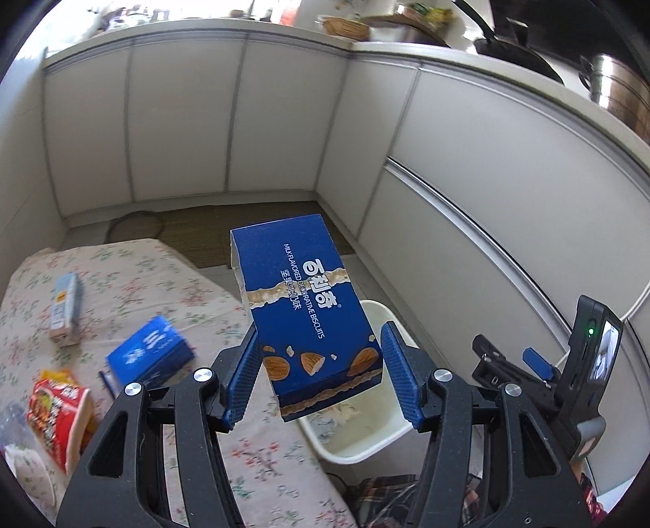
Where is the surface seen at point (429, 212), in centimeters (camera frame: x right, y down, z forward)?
(26.0, -13.3, 57.4)

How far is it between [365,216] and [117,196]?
3.127ft

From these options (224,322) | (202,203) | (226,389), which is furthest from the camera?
(202,203)

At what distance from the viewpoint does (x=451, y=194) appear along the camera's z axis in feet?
1.665

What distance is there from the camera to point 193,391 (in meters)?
0.060

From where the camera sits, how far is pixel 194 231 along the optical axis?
2.751 ft

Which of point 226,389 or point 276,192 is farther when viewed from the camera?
point 276,192

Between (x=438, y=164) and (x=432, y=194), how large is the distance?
0.076m

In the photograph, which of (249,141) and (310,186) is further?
(310,186)

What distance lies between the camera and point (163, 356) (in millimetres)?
235

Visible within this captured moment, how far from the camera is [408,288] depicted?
67.5cm

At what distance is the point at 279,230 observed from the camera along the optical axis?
124 millimetres

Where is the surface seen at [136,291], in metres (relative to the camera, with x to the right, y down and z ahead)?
(-0.304, 0.041, 0.321)

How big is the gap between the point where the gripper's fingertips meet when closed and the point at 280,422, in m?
0.196

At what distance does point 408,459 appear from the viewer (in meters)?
0.438

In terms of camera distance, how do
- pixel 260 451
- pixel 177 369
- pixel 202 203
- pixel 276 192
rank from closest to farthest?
1. pixel 260 451
2. pixel 177 369
3. pixel 202 203
4. pixel 276 192

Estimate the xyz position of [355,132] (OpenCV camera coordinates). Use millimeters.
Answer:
(107, -464, 783)

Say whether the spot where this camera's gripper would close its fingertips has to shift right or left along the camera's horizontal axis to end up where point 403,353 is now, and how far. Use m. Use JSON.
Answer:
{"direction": "right", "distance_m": 0.029}

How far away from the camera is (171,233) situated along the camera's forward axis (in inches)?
31.46

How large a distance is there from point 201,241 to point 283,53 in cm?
73.4

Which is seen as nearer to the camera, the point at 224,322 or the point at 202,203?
the point at 224,322

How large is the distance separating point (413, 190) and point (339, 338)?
1.960ft

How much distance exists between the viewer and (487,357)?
0.522 ft

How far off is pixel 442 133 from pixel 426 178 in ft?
0.410

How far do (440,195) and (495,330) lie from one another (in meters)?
0.333

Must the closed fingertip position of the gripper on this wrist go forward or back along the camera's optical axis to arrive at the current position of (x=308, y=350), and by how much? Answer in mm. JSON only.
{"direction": "back", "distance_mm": 32}

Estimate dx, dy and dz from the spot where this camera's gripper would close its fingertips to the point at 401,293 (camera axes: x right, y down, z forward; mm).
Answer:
(224, 47, 576)
